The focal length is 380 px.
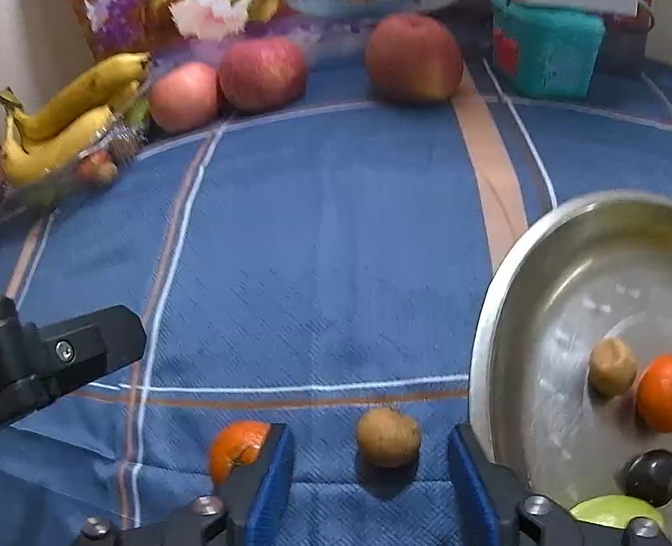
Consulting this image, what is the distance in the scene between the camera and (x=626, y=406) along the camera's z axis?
13.4 centimetres

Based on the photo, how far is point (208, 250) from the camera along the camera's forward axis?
0.763 ft

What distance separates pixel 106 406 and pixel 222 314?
0.095m

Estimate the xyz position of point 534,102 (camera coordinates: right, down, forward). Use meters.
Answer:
(0.155, -0.147, 0.260)

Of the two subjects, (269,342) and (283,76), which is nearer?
(269,342)

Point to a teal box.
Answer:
[547,54]

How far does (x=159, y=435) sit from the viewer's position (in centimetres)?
17.3

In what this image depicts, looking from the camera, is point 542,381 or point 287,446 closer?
point 287,446

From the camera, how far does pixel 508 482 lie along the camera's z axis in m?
0.078

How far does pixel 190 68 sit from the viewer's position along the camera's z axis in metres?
0.299

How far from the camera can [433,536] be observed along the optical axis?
12.5cm

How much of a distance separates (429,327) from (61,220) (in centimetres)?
35.9

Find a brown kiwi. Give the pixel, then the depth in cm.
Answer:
(388, 437), 13.5 cm

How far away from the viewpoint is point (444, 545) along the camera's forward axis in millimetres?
121

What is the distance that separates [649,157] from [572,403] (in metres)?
0.216

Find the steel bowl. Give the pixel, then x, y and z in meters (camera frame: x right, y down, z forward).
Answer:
[500,337], at (0.065, 0.024, 0.140)

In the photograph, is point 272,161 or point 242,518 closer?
point 242,518

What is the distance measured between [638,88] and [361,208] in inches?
13.28

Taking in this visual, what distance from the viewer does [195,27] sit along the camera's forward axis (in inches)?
12.09

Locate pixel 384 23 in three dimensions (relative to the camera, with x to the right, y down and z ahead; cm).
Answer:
(3.2, -19.5, 24.8)
